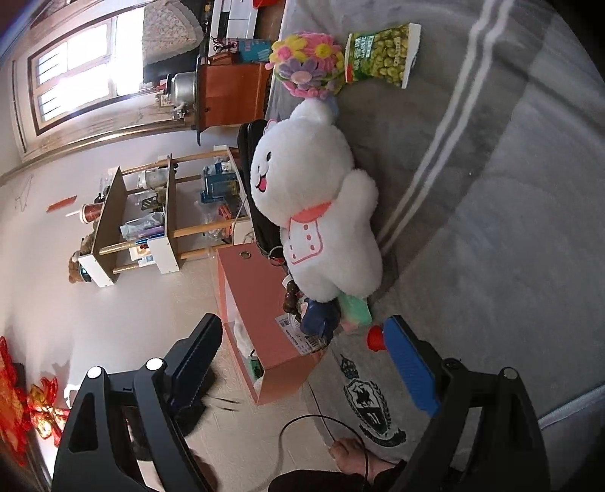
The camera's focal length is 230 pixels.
Along the camera's viewing axis, point (153, 232) is 67.7 cm out.
A string stretched from point (140, 119) to point (315, 386) would measure 226.0 cm.
Point (153, 232) and point (417, 371) sit about 82.1 cm from each other.
Of point (227, 93) and point (437, 99), the more remote from the camera is point (227, 93).
Measured from the camera, the farther of point (417, 371) and point (218, 172) is point (218, 172).
Point (140, 119) is at a depth of 143.0 cm.
